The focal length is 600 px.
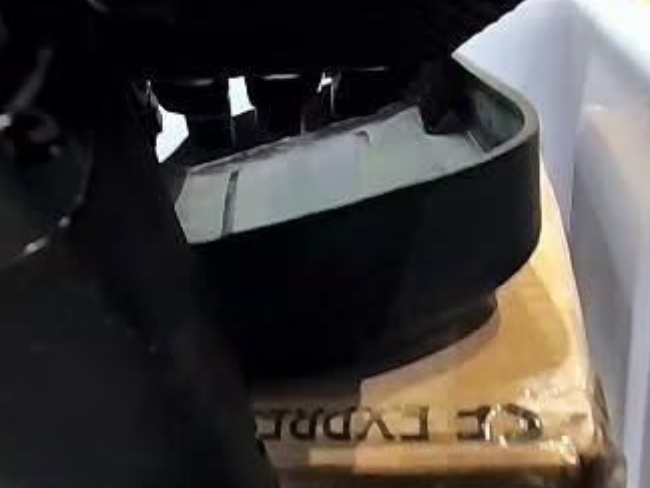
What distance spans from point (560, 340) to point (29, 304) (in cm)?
8.8

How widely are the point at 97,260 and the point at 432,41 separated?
4.4 cm

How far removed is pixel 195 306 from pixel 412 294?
0.046 metres

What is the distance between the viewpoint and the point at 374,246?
0.340 feet

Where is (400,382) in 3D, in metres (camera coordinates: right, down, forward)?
(0.012, 0.023, 0.101)

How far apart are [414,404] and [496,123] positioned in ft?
0.242

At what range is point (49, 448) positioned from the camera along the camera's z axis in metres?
0.061

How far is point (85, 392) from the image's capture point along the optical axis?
59 mm

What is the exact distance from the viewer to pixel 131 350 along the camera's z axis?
61 millimetres

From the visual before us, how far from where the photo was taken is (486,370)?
0.103m

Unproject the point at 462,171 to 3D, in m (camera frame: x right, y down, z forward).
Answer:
(0.023, -0.012, 0.111)

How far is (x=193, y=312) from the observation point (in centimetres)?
6.8

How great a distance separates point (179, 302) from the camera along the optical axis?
6.6 centimetres

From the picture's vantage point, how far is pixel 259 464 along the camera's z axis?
0.269ft

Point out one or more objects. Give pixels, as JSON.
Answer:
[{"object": "cardboard carton", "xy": [464, 466]}]
